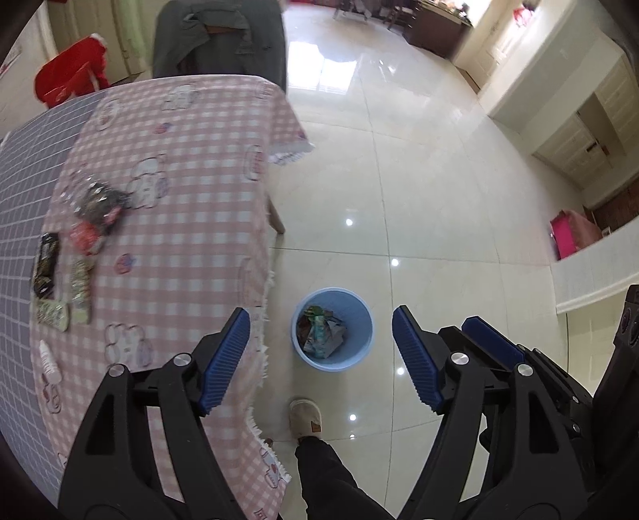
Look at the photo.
camera depth of the surface at (136, 206) = 22.6 cm
d(the surface at (136, 206), the surface at (346, 367)) = 63.0 cm
the surface at (338, 347) depth = 82.8 cm
the surface at (524, 203) z-depth = 149.0 cm
nearest pick (the surface at (346, 367), the surface at (120, 332)) = the surface at (120, 332)
dist the surface at (131, 272) to the surface at (120, 332) = 6.5 cm
d(the surface at (524, 203), the surface at (327, 129)) = 168.3 cm
